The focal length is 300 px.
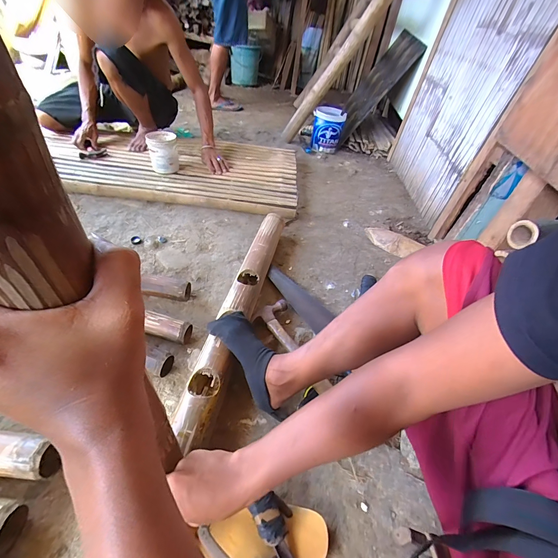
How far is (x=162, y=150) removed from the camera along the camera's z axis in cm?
112.7

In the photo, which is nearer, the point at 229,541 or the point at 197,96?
the point at 229,541

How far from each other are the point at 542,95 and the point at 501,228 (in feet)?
1.146

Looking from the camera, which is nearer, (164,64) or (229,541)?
(229,541)

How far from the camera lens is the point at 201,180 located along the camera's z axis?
121.0cm

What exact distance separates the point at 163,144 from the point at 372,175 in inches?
40.58

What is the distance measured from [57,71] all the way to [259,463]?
9.420ft

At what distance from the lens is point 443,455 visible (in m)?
0.368

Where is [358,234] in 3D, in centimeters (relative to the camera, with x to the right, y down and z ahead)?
(31.5, -17.4, 116.9)

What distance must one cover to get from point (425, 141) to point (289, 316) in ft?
3.693

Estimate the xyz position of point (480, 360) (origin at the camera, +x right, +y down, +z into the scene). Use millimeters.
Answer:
(165, 67, 242)

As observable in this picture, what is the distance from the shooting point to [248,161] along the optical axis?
1407mm

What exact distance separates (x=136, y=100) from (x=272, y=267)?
3.047 ft

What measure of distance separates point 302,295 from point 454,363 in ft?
2.051

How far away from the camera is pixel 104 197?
3.714 ft

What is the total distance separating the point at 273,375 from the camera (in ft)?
1.908

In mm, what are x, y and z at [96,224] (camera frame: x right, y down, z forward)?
(-646, -192, 1049)

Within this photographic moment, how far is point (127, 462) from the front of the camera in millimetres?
152

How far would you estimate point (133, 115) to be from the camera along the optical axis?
136.2cm

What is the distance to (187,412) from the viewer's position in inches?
20.98

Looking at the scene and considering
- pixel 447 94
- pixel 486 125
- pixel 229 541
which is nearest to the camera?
pixel 229 541

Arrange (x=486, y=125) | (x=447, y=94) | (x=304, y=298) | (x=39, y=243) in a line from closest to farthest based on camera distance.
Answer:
(x=39, y=243) → (x=304, y=298) → (x=486, y=125) → (x=447, y=94)

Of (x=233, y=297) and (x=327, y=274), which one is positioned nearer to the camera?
(x=233, y=297)
